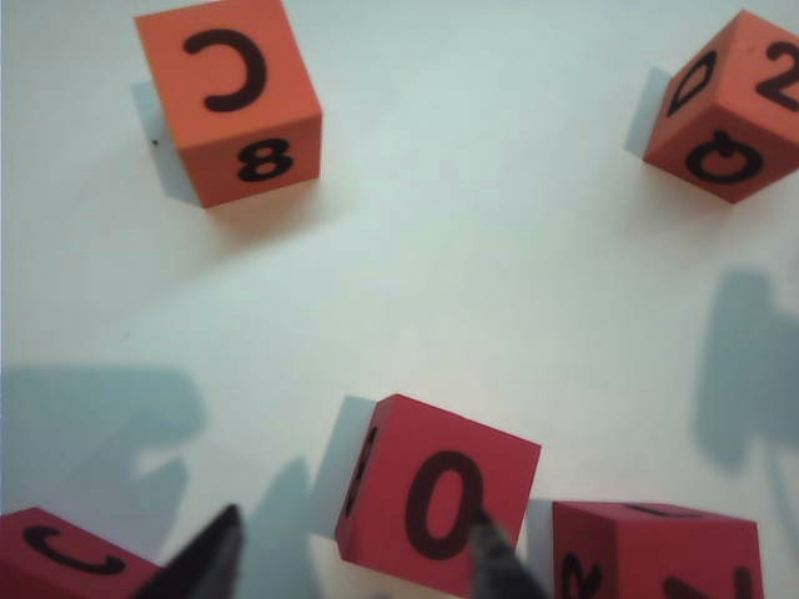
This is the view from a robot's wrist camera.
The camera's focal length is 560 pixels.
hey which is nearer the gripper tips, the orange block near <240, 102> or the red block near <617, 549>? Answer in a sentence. The red block is nearer.
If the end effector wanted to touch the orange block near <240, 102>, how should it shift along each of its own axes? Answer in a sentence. Shift 4.9 cm left, 4.5 cm up and 13.5 cm forward.
